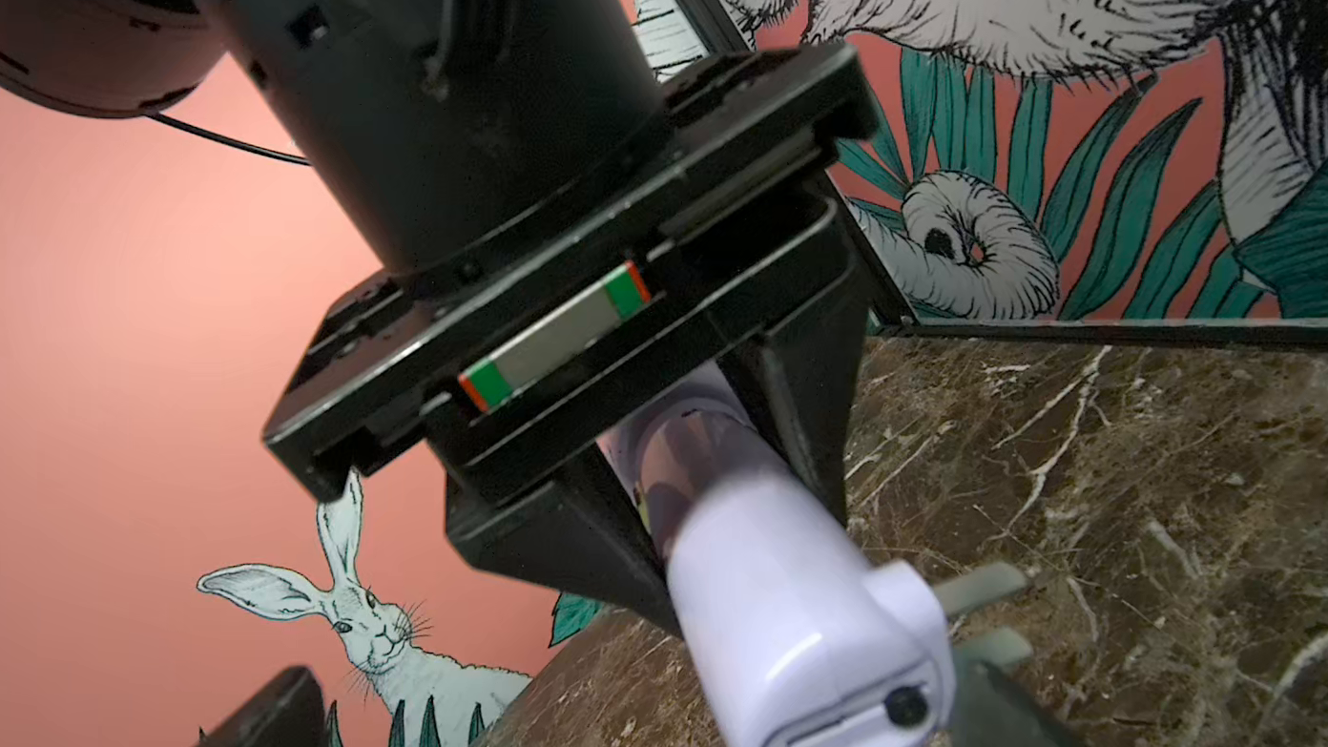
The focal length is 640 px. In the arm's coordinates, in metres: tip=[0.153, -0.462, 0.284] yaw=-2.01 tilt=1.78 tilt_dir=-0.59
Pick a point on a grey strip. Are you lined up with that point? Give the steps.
Grey strip: pixel (553, 340)
Going straight down, the gripper lands at: (632, 696)
Gap right in the picture ≈ 0.020 m (measured parallel to the ground, though from here the point appears left of the landing spot)
Gap up in the picture ≈ 0.007 m
Picture right, in the arm's axes = (cos(yaw), sin(yaw)) = (cos(-2.01), sin(-2.01)) = (-0.425, -0.905)
Picture up, in the arm's axes = (-sin(yaw), cos(yaw)) = (0.905, -0.425)
Move = gap right · picture right + gap up · picture up = 0.020 · (-0.425, -0.905) + 0.007 · (0.905, -0.425) = (-0.002, -0.021) m
Target = tip + move = (0.153, -0.462) + (-0.002, -0.021) = (0.151, -0.483) m
Distance to move = √((-0.002)² + (-0.021)²) = 0.021 m
Lined up (within 0.02 m)? 0.021 ≥ 0.02, so no
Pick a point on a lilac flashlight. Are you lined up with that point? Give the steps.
Lilac flashlight: pixel (781, 631)
Going straight down, the gripper lands at: (632, 696)
Gap right in the picture ≈ 0.024 m
Gap up in the picture ≈ 0.001 m
Picture right, in the arm's axes = (cos(yaw), sin(yaw)) = (cos(-2.01), sin(-2.01)) = (-0.425, -0.905)
Picture up, in the arm's axes = (-sin(yaw), cos(yaw)) = (0.905, -0.425)
Move = gap right · picture right + gap up · picture up = 0.024 · (-0.425, -0.905) + 0.001 · (0.905, -0.425) = (-0.009, -0.022) m
Target = tip + move = (0.153, -0.462) + (-0.009, -0.022) = (0.144, -0.484) m
Distance to move = √((-0.009)² + (-0.022)²) = 0.024 m
Lined up (within 0.02 m)? 0.024 ≥ 0.02, so no
